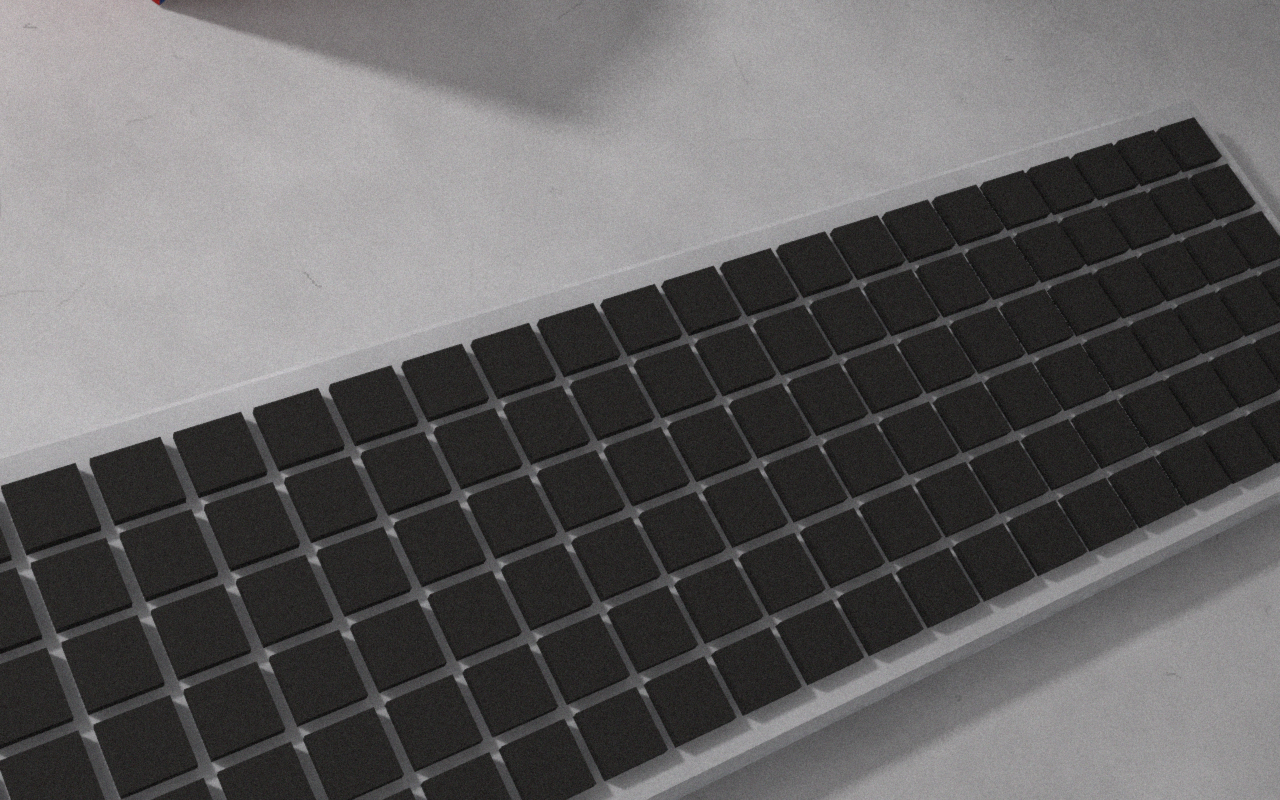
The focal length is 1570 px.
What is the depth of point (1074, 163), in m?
0.485
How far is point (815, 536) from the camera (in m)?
0.391
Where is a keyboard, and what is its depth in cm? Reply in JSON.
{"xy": [655, 496], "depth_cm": 38.5}
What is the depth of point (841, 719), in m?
0.389
